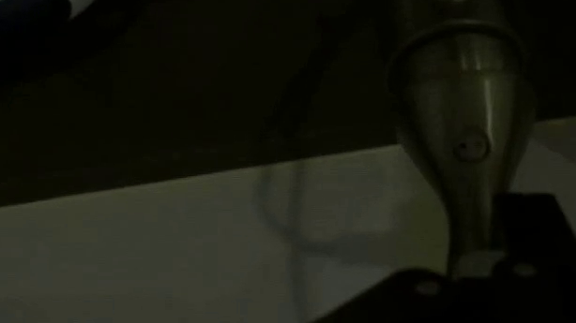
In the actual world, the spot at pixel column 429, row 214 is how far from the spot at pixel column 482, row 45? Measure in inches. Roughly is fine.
5

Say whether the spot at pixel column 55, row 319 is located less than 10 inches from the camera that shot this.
no

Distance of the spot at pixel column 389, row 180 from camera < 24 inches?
yes

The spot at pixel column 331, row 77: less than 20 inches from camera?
yes

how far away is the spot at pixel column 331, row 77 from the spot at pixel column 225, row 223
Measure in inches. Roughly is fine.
4

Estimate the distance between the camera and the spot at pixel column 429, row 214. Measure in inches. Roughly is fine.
13

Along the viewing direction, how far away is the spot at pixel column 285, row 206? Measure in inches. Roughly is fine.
13

